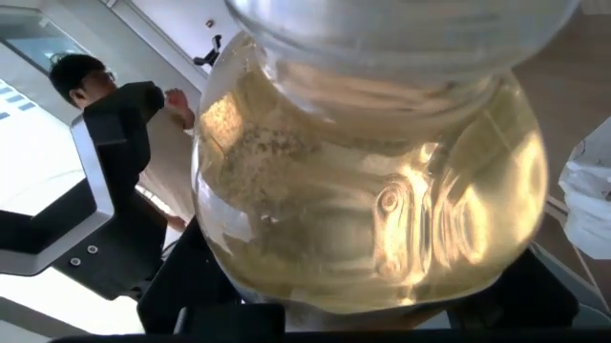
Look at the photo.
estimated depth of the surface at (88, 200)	10.7 inches
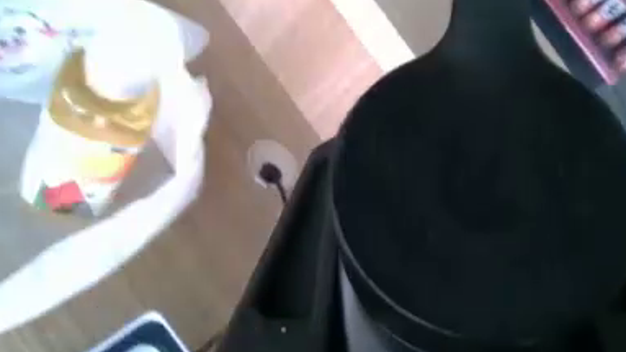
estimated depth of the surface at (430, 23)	12.8 inches
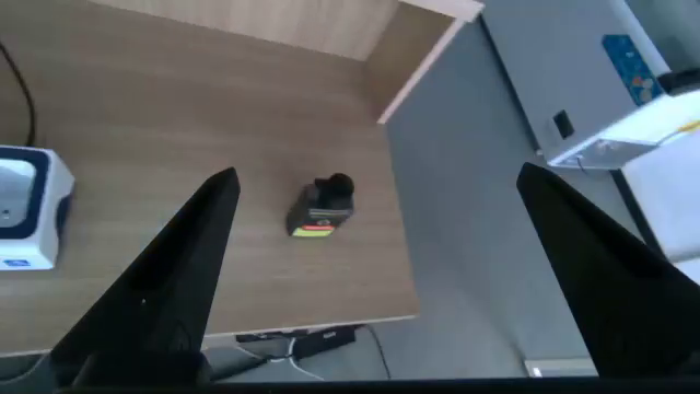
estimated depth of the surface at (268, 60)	22.9 inches
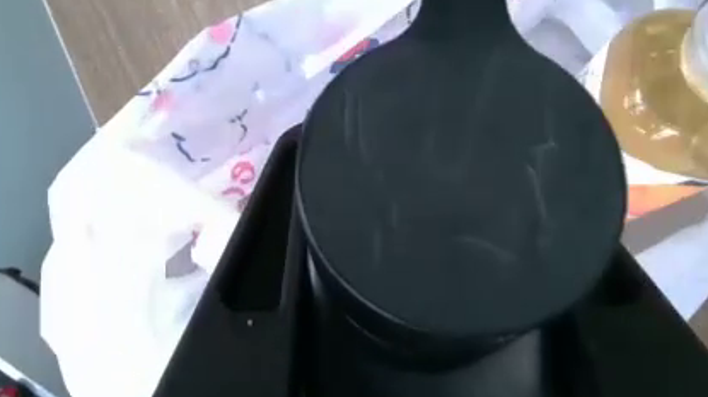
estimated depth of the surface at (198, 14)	12.7 inches
